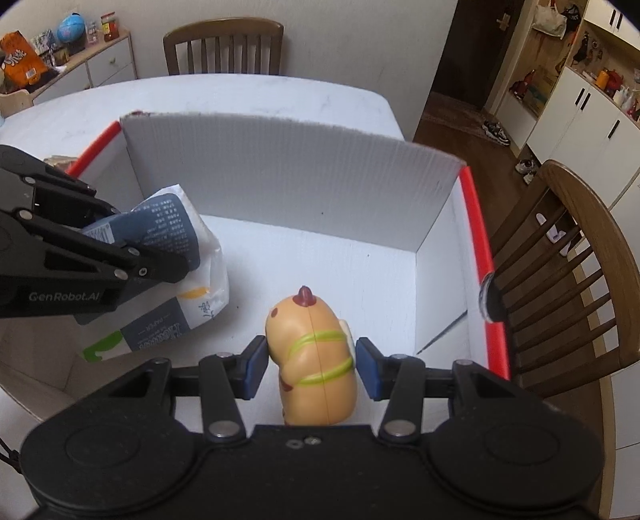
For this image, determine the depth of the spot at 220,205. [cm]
Looks like 25.8 centimeters.
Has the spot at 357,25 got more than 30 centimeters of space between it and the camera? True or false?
true
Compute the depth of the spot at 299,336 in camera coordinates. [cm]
It's roughly 13.5 centimeters from the lens.
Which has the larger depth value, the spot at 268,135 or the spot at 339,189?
Looks like the spot at 339,189.
